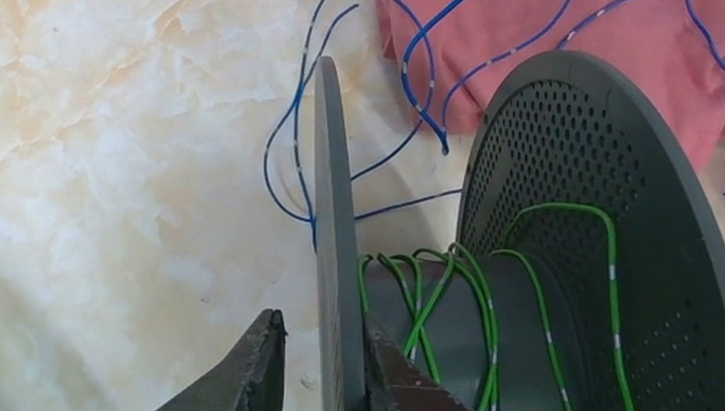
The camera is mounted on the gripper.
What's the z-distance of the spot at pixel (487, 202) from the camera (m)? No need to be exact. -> Approx. 0.22 meters.
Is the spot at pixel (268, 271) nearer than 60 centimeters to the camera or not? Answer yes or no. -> Yes.
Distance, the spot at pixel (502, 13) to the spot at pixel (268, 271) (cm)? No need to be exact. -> Approx. 15 centimeters.
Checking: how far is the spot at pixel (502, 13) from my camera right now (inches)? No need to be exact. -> Approx. 11 inches.
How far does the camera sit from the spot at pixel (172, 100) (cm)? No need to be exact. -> Approx. 31 centimeters.
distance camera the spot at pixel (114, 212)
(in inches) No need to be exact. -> Approx. 12 inches.
